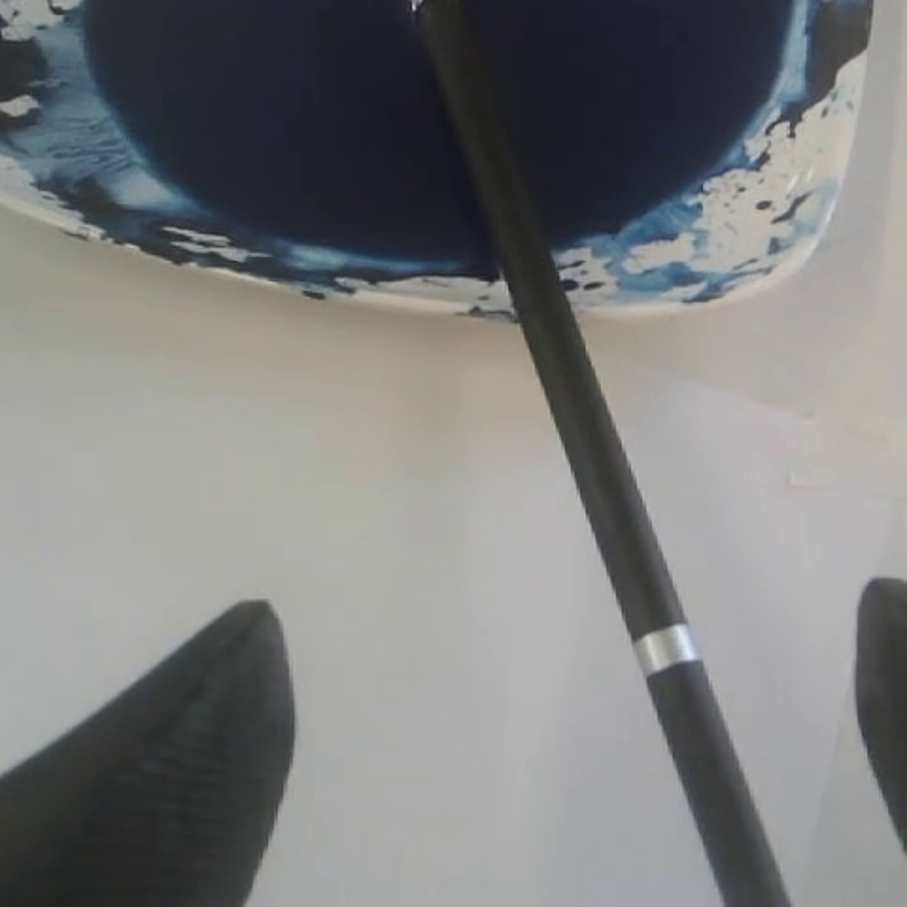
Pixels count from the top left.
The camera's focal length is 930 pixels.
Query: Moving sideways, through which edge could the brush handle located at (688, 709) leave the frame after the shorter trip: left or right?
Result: right
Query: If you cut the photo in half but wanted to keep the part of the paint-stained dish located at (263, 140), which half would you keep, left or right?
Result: left
